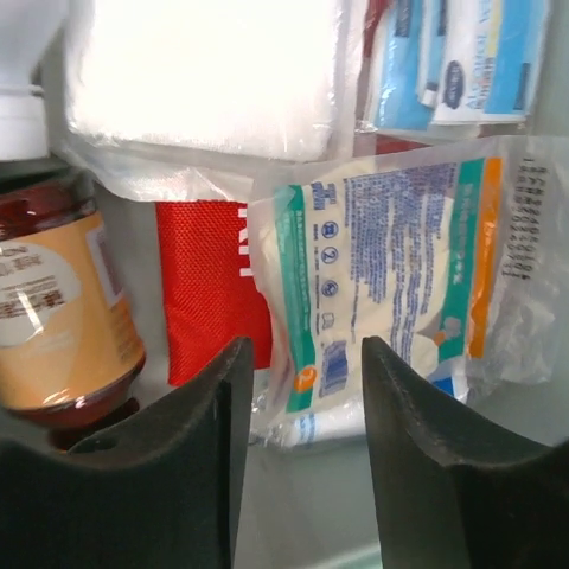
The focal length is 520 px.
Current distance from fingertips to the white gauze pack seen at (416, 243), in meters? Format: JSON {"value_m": 0.056}
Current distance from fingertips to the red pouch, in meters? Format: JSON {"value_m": 0.043}
